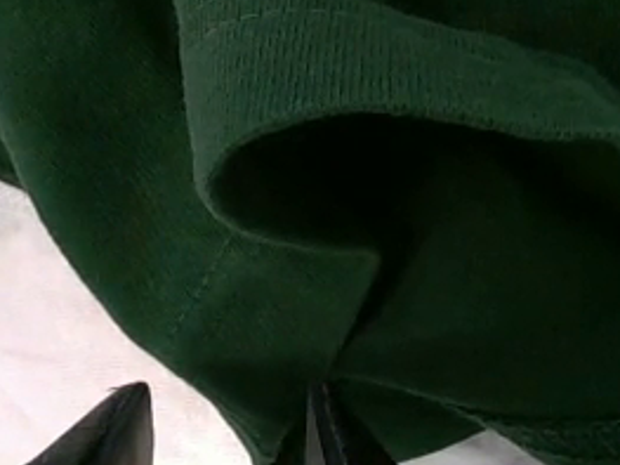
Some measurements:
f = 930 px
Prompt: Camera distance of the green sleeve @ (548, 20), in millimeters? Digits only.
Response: 145

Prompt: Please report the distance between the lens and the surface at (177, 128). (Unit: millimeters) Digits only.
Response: 143

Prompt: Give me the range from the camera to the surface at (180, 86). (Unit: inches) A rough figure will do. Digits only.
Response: 6

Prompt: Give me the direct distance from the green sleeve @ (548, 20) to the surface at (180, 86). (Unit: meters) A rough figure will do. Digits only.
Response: 0.06

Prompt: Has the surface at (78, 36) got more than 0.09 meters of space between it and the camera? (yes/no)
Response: Yes.

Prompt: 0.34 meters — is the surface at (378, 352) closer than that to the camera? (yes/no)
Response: Yes.

